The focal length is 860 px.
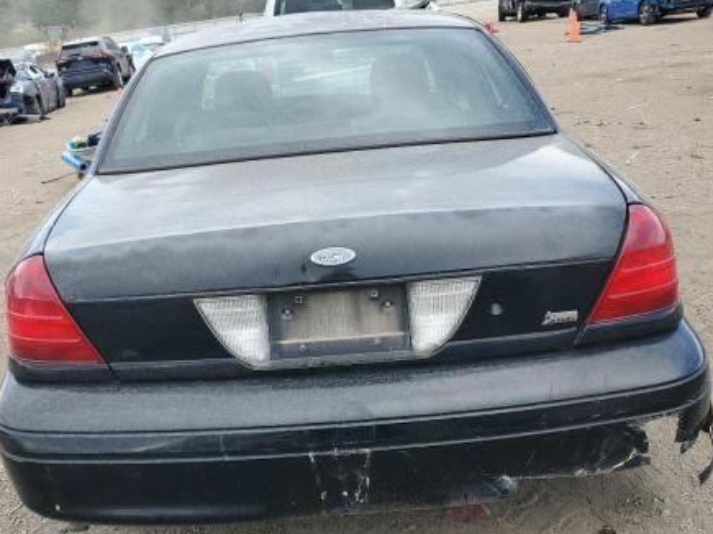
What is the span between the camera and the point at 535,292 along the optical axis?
220 centimetres

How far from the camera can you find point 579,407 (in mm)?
2180

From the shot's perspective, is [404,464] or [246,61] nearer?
[404,464]

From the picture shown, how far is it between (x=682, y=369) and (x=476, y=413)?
581mm

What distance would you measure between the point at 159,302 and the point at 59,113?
760 inches

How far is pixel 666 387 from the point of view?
2242mm

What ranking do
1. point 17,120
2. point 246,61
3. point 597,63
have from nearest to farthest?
point 246,61 → point 597,63 → point 17,120

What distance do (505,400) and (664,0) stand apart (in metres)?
21.8

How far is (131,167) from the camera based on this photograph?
2907 mm

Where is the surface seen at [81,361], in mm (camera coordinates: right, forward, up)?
(-729, 2248, -249)

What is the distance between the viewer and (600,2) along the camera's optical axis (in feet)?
82.4

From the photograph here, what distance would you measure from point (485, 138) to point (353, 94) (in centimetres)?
54

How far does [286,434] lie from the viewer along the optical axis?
2.13m

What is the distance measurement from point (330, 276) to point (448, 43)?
1.55 m

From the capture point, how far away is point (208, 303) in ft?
7.13

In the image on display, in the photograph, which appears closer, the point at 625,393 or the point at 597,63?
the point at 625,393

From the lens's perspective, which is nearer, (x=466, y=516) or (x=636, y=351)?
(x=636, y=351)

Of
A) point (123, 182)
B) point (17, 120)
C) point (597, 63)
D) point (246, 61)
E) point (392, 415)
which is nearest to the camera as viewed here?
point (392, 415)

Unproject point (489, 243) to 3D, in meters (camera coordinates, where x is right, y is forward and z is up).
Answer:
(0.33, 2.17, 0.06)

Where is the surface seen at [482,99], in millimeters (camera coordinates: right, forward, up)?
(443, 3087, 590)

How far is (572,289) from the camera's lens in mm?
2213

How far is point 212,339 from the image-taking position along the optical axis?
2.20 meters

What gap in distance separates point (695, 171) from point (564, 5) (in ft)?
85.7
